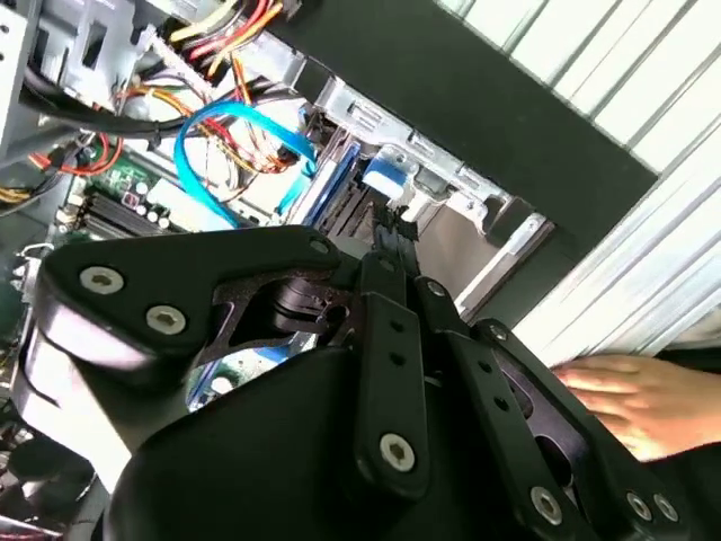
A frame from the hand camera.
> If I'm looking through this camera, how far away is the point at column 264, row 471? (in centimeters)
I'd estimate 6 cm.
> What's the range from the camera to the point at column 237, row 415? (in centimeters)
7 cm.
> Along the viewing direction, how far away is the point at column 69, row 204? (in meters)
About 0.32 m.
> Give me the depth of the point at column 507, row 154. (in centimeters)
16 cm.
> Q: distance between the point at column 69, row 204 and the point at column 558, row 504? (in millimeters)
They're about 352 mm apart.
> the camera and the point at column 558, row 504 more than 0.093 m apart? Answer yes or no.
no
